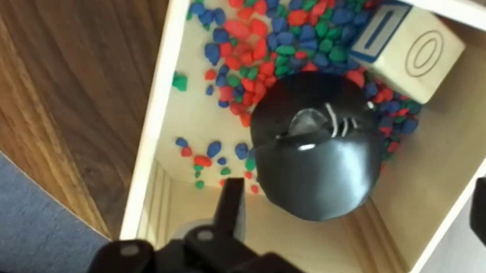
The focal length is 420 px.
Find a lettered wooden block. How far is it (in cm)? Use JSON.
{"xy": [406, 47], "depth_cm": 16.1}
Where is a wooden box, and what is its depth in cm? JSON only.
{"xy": [370, 246], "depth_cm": 21.5}
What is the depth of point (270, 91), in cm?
18.2
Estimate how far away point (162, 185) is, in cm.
20.0
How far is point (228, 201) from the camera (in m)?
0.136
